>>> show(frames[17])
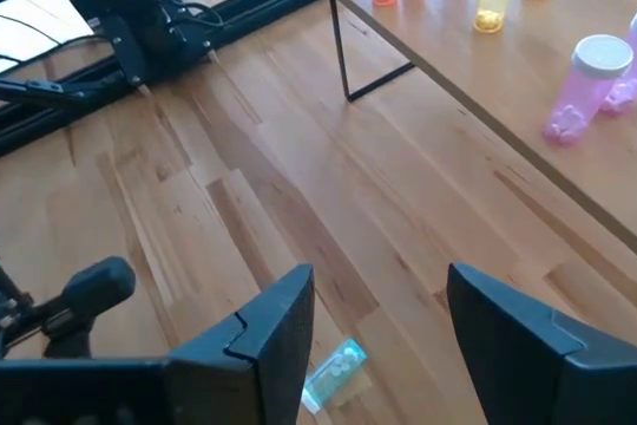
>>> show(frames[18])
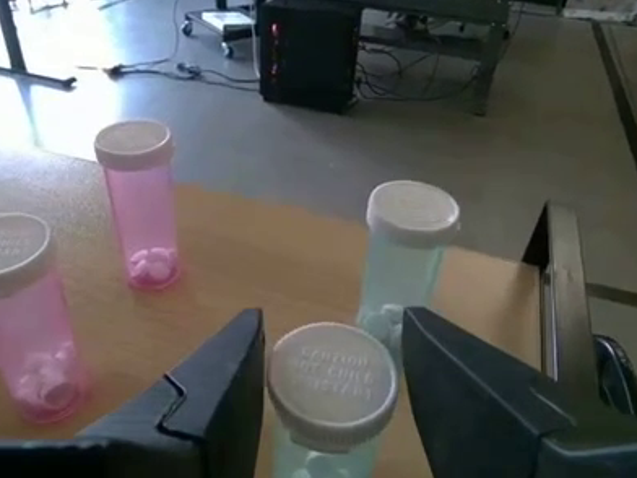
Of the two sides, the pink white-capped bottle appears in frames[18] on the left.
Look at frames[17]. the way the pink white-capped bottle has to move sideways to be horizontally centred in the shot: left.
